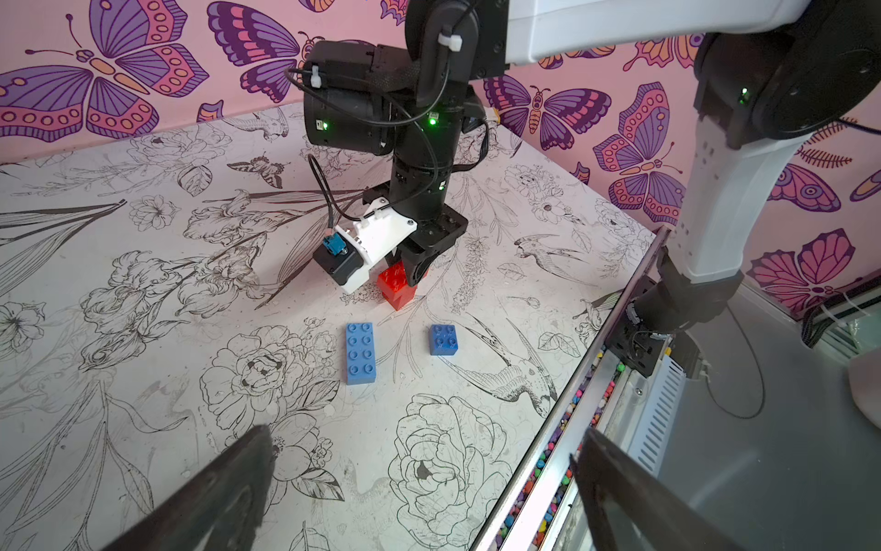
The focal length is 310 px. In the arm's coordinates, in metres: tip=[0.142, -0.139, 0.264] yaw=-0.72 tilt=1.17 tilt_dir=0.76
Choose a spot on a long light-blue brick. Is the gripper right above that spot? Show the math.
Long light-blue brick: pixel (361, 354)
Going straight down, the gripper lands at: (368, 509)
Gap right in the picture ≈ -0.025 m
Gap up in the picture ≈ 0.135 m
Picture right, in the arm's axes = (cos(yaw), sin(yaw)) = (cos(-0.72), sin(-0.72)) = (0.752, -0.659)
Picture up, in the arm's axes = (-sin(yaw), cos(yaw)) = (0.659, 0.752)
Move = gap right × picture right + gap up × picture up = -0.025 × (0.752, -0.659) + 0.135 × (0.659, 0.752) = (0.070, 0.118) m
New position = tip + move = (0.142, -0.139) + (0.070, 0.118) = (0.212, -0.021) m
Distance to move = √(0.070² + 0.118²) = 0.137 m
Lined up (within 0.02 m)? 0.137 ≥ 0.02, so no
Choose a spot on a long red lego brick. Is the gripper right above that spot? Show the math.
Long red lego brick: pixel (392, 278)
Going straight down, the gripper lands at: (368, 509)
Gap right in the picture ≈ 0.000 m
Gap up in the picture ≈ 0.211 m
Picture right, in the arm's axes = (cos(yaw), sin(yaw)) = (cos(-0.72), sin(-0.72)) = (0.752, -0.659)
Picture up, in the arm's axes = (-sin(yaw), cos(yaw)) = (0.659, 0.752)
Move = gap right × picture right + gap up × picture up = 0.000 × (0.752, -0.659) + 0.211 × (0.659, 0.752) = (0.139, 0.159) m
New position = tip + move = (0.142, -0.139) + (0.139, 0.159) = (0.281, 0.020) m
Distance to move = √(0.139² + 0.159²) = 0.211 m
Lined up (within 0.02 m)? 0.211 ≥ 0.02, so no
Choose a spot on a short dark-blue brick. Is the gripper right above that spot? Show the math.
Short dark-blue brick: pixel (443, 340)
Going straight down, the gripper lands at: (368, 509)
Gap right in the picture ≈ 0.074 m
Gap up in the picture ≈ 0.160 m
Picture right, in the arm's axes = (cos(yaw), sin(yaw)) = (cos(-0.72), sin(-0.72)) = (0.752, -0.659)
Picture up, in the arm's axes = (-sin(yaw), cos(yaw)) = (0.659, 0.752)
Move = gap right × picture right + gap up × picture up = 0.074 × (0.752, -0.659) + 0.160 × (0.659, 0.752) = (0.161, 0.072) m
New position = tip + move = (0.142, -0.139) + (0.161, 0.072) = (0.303, -0.067) m
Distance to move = √(0.161² + 0.072²) = 0.176 m
Lined up (within 0.02 m)? 0.176 ≥ 0.02, so no
